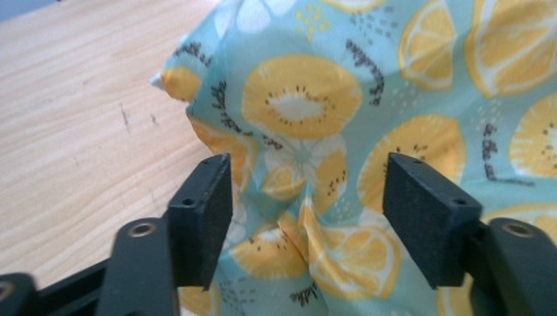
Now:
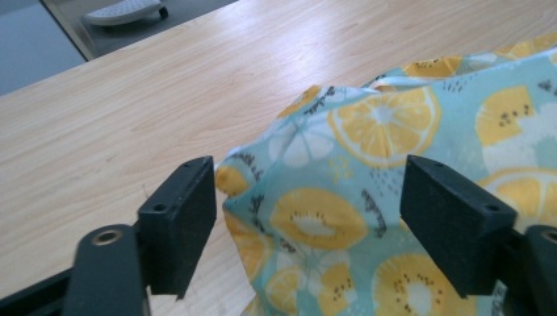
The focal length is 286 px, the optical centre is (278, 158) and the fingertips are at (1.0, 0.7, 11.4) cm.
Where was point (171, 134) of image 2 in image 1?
[154, 57]
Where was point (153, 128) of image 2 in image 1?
[135, 52]
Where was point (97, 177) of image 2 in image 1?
[72, 98]
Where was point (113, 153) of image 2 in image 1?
[91, 76]
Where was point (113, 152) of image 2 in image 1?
[91, 75]
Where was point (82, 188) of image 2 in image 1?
[54, 109]
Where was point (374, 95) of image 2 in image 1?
out of view
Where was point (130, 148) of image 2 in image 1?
[109, 71]
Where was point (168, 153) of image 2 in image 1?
[150, 73]
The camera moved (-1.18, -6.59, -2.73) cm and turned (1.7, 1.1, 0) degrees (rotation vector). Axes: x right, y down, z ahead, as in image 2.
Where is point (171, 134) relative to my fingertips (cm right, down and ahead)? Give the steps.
Same point in image 1: (154, 57)
Lens distortion: small
With the camera's turn undone = (154, 57) rotated by (-1.7, -1.1, 0) degrees = (149, 66)
Parallax in y = 66 - 134 = -68 px
Pixels from centre = 66 - 158 = -92 px
Depth = (focal length · move down - pixels from centre · move ahead) / parallax = (286 · (-6.59) - (-92) · (-2.73)) / (-68) = (-1884.74 - 251.16) / (-68) = -2135.9 / (-68) = 31.4 cm
Right of the camera = (x - centre x) · depth / focal length = (171 - 278) · 31.4 / 286 = -11.7 cm
Down from the camera = (y - centre y) · depth / focal length = (134 - 158) · 31.4 / 286 = -2.6 cm
From the fingertips = (right, down, depth) - fingertips = (-11.7, -2.6, 31.4) - (1.0, 0.7, 11.4) = (-12.7, -3.3, 20.0) cm
Would closing now pinch that exact spot? no
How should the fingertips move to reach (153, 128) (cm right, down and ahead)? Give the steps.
Same point in image 1: (135, 52)
Lens distortion: small
With the camera's turn undone = (135, 52) rotated by (-1.7, -1.1, 0) degrees = (130, 61)
Parallax in y = 61 - 128 = -67 px
Pixels from centre = 61 - 158 = -97 px
Depth = (focal length · move down - pixels from centre · move ahead) / parallax = (286 · (-6.59) - (-97) · (-2.73)) / (-67) = (-1884.74 - 264.81) / (-67) = -2149.55 / (-67) = 32.1 cm
Right of the camera ≈ -14.2 cm
Down from the camera ≈ -3.3 cm
From the fingertips = (right, down, depth) - fingertips = (-14.2, -3.3, 32.1) - (1.0, 0.7, 11.4) = (-15.2, -4.0, 20.7) cm
Would closing now pinch that exact spot? no
